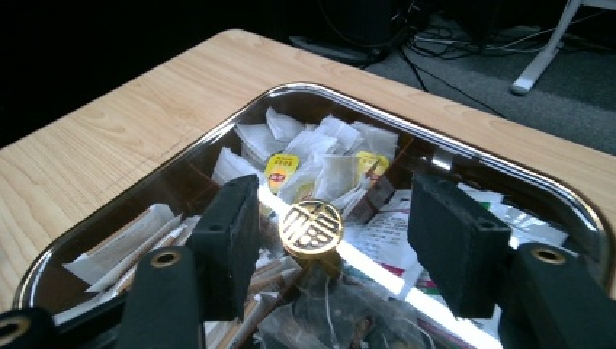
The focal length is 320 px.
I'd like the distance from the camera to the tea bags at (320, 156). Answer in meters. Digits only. 0.227
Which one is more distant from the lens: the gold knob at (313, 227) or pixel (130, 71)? pixel (130, 71)
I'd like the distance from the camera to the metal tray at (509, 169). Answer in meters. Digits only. 0.203
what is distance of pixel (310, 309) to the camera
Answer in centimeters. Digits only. 16.2
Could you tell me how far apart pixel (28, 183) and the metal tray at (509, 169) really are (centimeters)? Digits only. 41.8
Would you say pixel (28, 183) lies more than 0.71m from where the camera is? No
